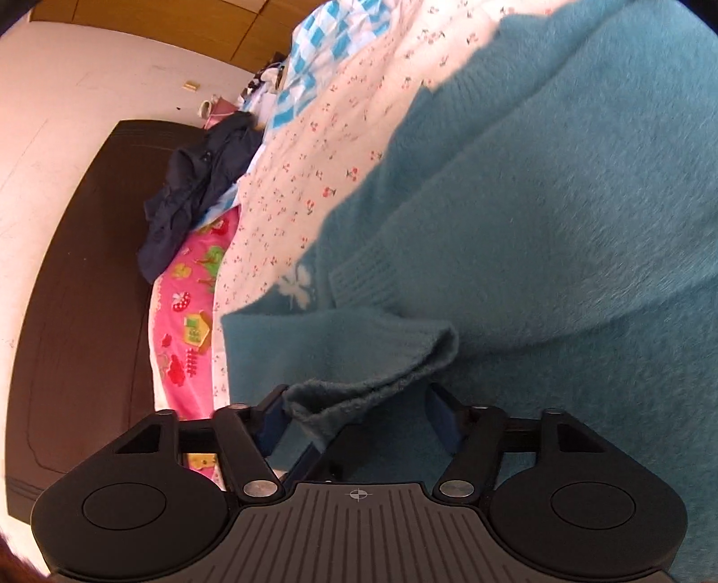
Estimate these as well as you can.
> Is the distance from the camera to pixel (396, 55) smaller than the distance from the camera to pixel (441, 151)? Format: JSON
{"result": false}
> how far is it pixel (425, 341) to pixel (175, 368)
(in cm) Format: JSON
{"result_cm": 55.6}
> Pixel (425, 341) is how far from the camera, in cm? Format: JSON
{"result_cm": 13.8}
> Say whether pixel (438, 244) is located less than 10 cm from the camera that shot this. Format: JSON
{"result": false}
> Which is at less depth: pixel (292, 203) or pixel (175, 368)? Format: JSON
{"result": "pixel (292, 203)"}
> What is the distance between pixel (438, 244) and pixel (441, 151), measured point to point, in cm? Format: JSON
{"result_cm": 6.9}
> How much is the distance from pixel (601, 417) to pixel (292, 203), in cm? Format: JSON
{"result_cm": 42.3}
> Tell me how far into the scene pixel (601, 417) sits, measured from the camera. (in cm) Format: JSON
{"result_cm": 9.9}
